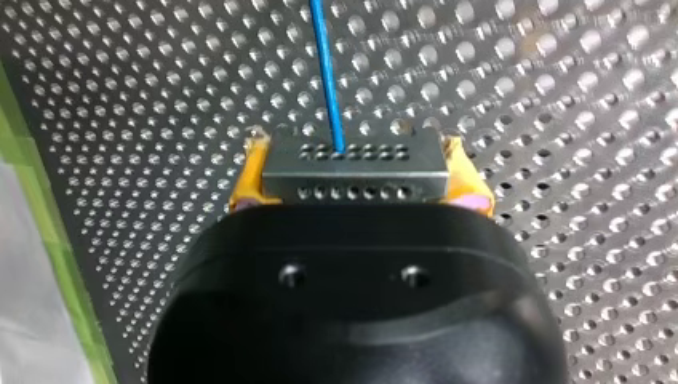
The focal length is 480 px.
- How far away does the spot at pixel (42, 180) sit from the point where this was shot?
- roughly 0.442 m
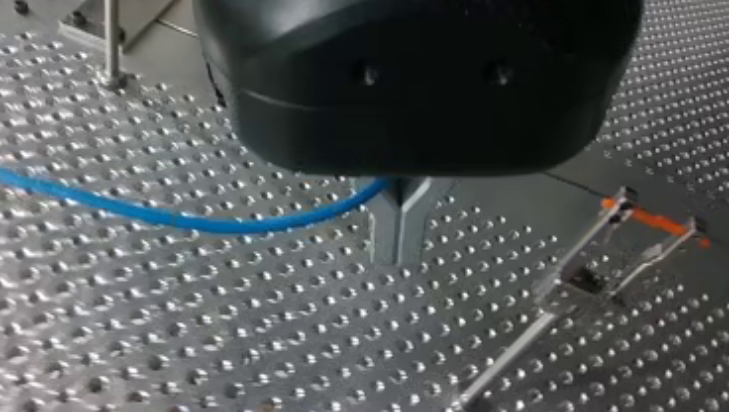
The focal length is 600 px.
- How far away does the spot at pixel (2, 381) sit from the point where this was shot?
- roughly 0.268 m
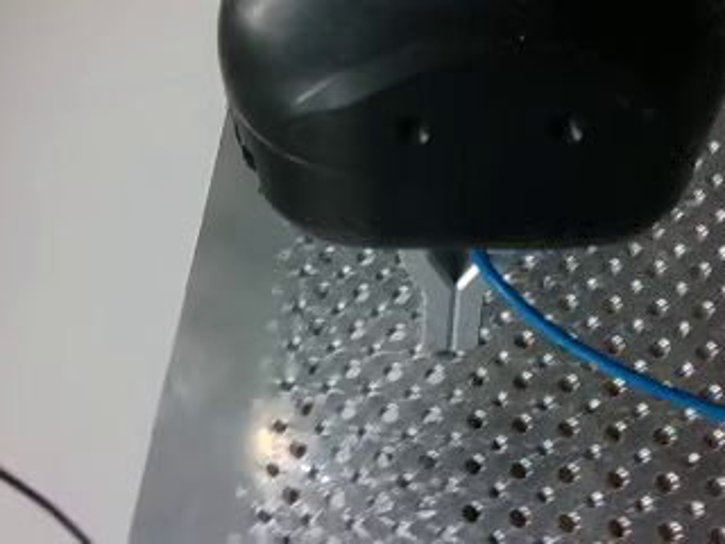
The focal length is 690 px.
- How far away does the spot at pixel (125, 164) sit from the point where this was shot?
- roughly 0.407 m
